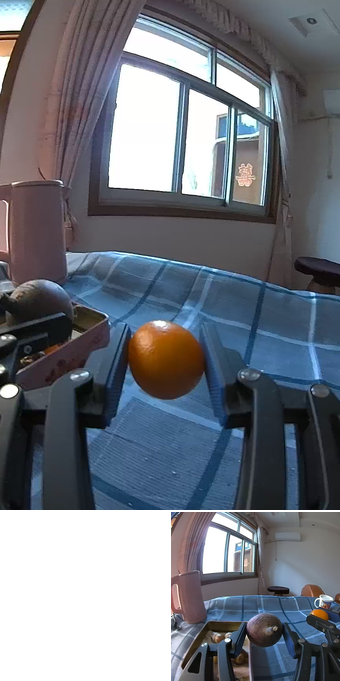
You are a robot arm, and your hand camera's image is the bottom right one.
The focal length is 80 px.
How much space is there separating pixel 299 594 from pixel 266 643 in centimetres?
265.3

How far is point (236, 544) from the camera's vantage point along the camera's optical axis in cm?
159.2

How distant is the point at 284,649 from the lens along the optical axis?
183 mm

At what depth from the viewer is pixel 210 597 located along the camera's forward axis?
116.0cm

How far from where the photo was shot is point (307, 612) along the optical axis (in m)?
0.388

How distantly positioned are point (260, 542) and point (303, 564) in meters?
1.439

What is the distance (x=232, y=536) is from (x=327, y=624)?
1970mm

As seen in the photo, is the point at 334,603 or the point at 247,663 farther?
the point at 334,603

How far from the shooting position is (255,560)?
7.673 feet

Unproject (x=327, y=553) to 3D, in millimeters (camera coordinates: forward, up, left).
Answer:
(1567, 1431, -2136)

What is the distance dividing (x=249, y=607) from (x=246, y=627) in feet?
1.022

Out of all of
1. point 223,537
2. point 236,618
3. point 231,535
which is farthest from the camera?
point 231,535

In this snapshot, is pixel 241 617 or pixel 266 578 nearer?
pixel 241 617

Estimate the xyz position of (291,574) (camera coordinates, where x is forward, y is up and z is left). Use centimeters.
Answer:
(233.7, 69.2, -111.0)

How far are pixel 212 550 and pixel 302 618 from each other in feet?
4.951

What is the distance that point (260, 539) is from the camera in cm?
200.4

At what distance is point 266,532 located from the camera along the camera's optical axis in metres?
2.226

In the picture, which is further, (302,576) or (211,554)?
(302,576)

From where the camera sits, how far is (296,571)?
224.1 centimetres

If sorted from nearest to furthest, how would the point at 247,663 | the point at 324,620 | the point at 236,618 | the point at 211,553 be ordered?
the point at 324,620 → the point at 247,663 → the point at 236,618 → the point at 211,553

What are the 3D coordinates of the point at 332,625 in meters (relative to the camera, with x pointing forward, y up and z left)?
(0.071, -0.038, -0.105)

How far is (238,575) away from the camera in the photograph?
1.803 m

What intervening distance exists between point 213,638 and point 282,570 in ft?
8.624
